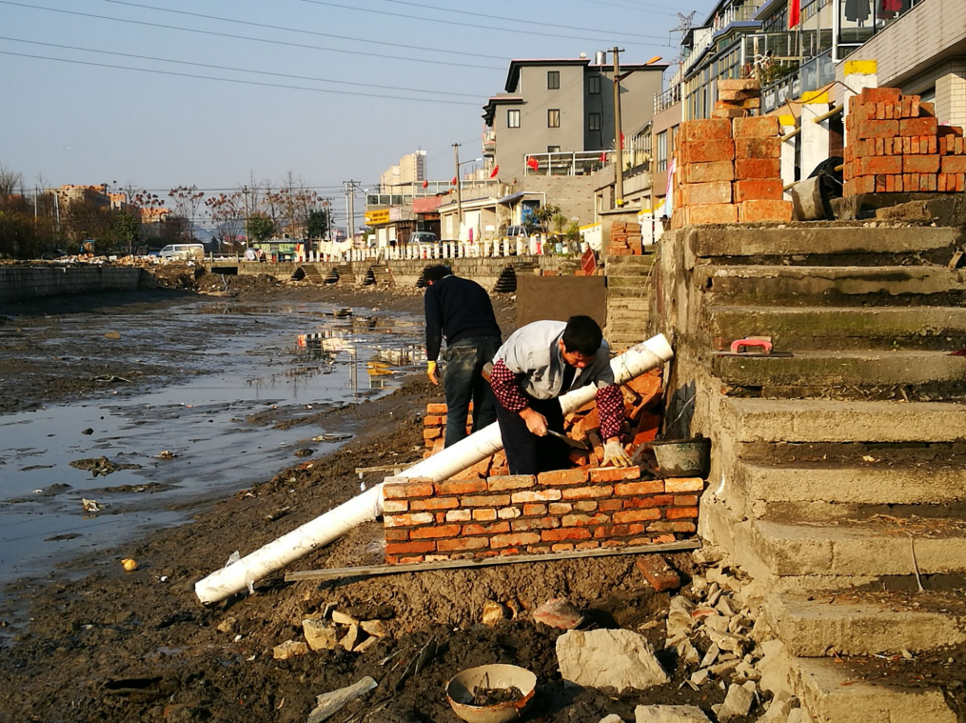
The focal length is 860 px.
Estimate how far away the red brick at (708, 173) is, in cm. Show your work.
Edges: (676, 173), (734, 170)
Real size ≈ 40.3 cm
Size in the image = √((734 - 676)² + (173 - 170)²) = 58 px
Distance from the camera = focal length · real size / size in the image = 860 · 40.3 / 58 = 597.6 cm
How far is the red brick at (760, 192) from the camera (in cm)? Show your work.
Edges: (733, 191), (783, 188)
Real size ≈ 35.0 cm
Size in the image = √((783 - 733)² + (191 - 188)²) = 50 px
Distance from the camera = focal length · real size / size in the image = 860 · 35.0 / 50 = 602.0 cm
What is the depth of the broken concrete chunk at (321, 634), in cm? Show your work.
Edges: (303, 635), (336, 635)
Real size ≈ 15.1 cm
Size in the image = 336 - 303 = 33 px
Distance from the camera = focal length · real size / size in the image = 860 · 15.1 / 33 = 393.5 cm
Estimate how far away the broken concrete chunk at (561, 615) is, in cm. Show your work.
Edges: (538, 606), (583, 621)
Real size ≈ 21.7 cm
Size in the image = √((583 - 538)² + (621 - 606)²) = 47 px
Distance from the camera = focal length · real size / size in the image = 860 · 21.7 / 47 = 397.1 cm
